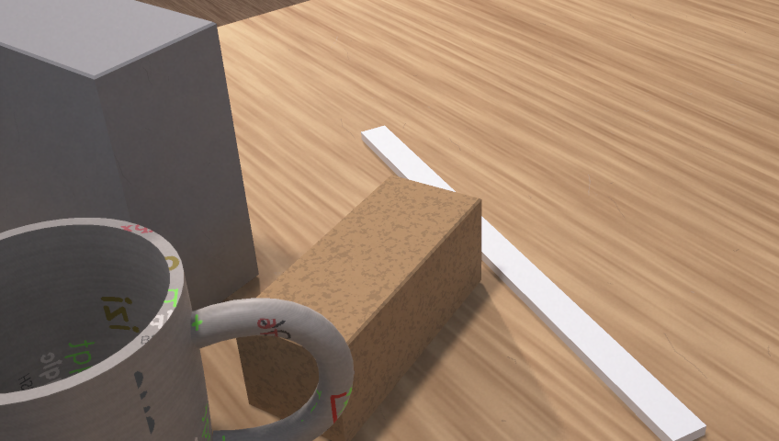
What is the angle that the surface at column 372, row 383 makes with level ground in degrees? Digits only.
90

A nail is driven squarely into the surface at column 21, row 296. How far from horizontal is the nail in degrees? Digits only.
1

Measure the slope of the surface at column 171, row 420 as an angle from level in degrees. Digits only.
88

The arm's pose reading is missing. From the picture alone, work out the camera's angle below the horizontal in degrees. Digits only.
34

